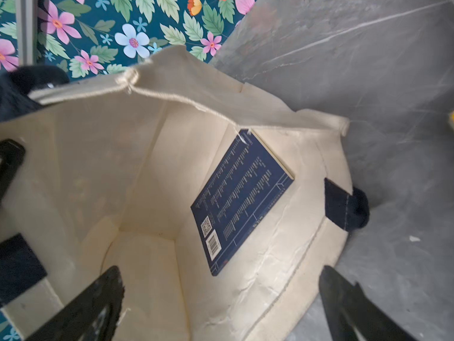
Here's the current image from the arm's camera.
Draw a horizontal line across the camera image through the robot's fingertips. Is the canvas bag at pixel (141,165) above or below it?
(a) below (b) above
b
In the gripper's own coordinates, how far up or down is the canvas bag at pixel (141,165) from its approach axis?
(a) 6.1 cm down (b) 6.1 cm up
a
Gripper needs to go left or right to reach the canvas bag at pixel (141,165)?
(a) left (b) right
a
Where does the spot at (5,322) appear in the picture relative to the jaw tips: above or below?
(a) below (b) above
a
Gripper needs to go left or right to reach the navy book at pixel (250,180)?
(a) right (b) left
a
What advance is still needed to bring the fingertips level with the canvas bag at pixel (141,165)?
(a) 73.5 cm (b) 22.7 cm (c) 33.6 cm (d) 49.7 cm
b
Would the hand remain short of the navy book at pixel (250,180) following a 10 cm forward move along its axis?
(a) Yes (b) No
a
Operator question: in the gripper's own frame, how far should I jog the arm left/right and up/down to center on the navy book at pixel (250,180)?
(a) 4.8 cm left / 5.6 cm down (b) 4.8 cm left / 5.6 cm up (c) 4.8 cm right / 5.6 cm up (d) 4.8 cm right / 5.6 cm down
d
